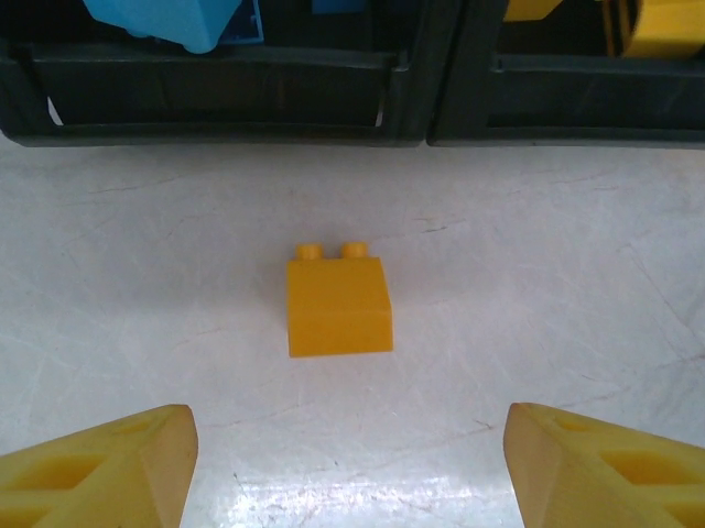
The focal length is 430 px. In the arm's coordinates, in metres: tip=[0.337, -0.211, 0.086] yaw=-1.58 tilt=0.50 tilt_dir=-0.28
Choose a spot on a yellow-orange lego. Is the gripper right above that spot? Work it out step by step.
Yellow-orange lego: pixel (338, 304)
Where the gripper would land: (321, 365)
Gap right in the image ≈ 0.003 m
Gap up in the image ≈ 0.024 m
Image right, in the arm's axes = (cos(yaw), sin(yaw)) = (cos(-1.58), sin(-1.58)) = (-0.009, -1.000)
Image up, in the arm's axes = (-sin(yaw), cos(yaw)) = (1.000, -0.009)
Move = gap right * image right + gap up * image up = 0.003 * (-0.009, -1.000) + 0.024 * (1.000, -0.009) = (0.024, -0.003) m
Target = tip + move = (0.337, -0.211) + (0.024, -0.003) = (0.361, -0.214) m
Length of the move = sqrt(0.024^2 + (-0.003)^2) = 0.024 m
Lined up (within 0.02 m)? 0.024 >= 0.02, so no
